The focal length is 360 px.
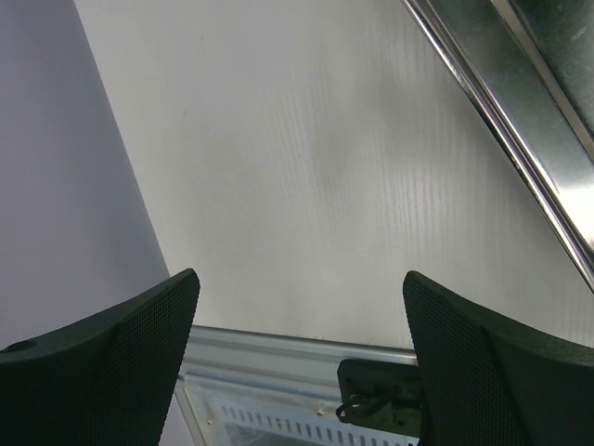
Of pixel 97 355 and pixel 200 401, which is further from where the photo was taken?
pixel 200 401

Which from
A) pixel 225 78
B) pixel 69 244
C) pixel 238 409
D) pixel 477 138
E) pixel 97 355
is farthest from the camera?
pixel 238 409

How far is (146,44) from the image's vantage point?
0.255m

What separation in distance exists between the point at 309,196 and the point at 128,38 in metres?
0.174

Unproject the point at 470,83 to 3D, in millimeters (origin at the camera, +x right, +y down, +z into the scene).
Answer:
(74, -63, 159)

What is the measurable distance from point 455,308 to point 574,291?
173 millimetres

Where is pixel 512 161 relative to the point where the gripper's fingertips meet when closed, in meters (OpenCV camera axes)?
(0.098, -0.050, 0.016)

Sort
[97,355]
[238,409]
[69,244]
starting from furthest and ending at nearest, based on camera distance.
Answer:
[238,409]
[69,244]
[97,355]

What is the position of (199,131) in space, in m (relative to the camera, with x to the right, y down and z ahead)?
(-0.078, -0.070, 0.270)

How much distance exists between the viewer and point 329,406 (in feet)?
1.081

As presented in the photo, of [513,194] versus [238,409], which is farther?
[238,409]

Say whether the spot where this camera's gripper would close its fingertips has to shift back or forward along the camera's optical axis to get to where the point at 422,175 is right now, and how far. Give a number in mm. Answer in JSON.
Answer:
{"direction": "forward", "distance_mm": 75}

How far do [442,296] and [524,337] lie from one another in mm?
32

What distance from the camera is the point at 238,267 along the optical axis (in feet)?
1.021

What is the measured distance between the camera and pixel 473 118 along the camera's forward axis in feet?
0.658

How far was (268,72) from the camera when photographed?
9.13 inches

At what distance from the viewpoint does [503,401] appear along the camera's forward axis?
0.075 meters

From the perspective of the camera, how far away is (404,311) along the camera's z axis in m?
0.270

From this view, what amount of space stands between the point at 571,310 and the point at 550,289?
19 millimetres

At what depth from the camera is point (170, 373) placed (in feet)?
0.385

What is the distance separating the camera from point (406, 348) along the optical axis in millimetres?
283

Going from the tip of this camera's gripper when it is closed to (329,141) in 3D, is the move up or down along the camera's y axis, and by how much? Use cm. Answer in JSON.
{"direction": "up", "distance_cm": 7.5}

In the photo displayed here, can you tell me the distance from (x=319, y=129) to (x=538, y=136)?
125 mm

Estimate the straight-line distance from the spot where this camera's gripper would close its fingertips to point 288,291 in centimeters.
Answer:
15.7

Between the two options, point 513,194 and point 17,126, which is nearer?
point 513,194

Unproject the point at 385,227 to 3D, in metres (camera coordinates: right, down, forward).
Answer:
(0.056, 0.001, 0.247)

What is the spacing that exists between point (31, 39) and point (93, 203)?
0.134 m
